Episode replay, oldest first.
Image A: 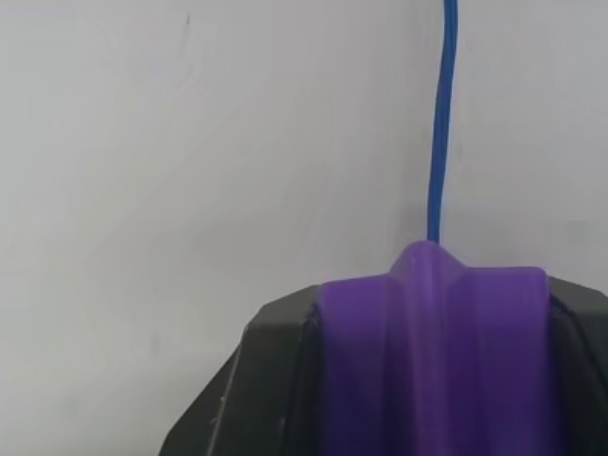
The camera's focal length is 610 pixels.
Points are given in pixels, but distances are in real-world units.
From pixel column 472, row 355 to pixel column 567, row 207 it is 0.041 meters.
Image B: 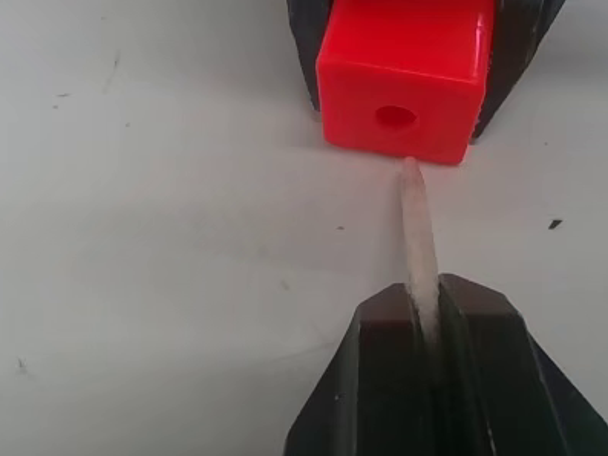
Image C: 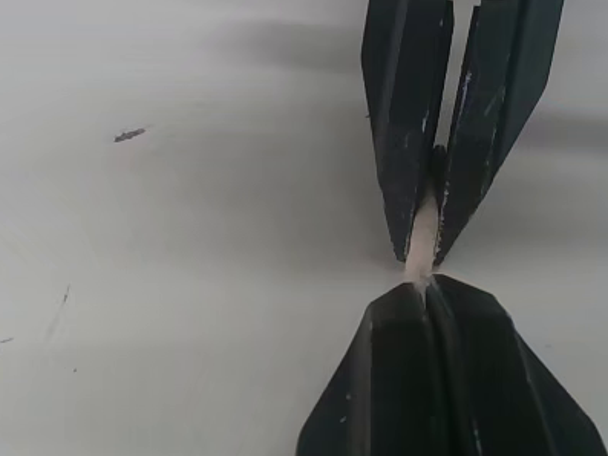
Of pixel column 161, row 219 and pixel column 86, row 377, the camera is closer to pixel column 86, row 377.
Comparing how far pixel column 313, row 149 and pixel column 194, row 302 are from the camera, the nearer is pixel column 194, row 302.
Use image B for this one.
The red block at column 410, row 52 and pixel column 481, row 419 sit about 0.064 meters from each other.
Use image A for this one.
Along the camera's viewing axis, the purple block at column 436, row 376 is 0.071 meters out.
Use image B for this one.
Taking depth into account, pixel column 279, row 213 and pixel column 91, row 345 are 0.043 meters apart.
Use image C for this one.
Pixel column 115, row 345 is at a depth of 0.120 meters.
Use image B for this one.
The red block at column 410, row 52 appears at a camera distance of 0.101 meters.
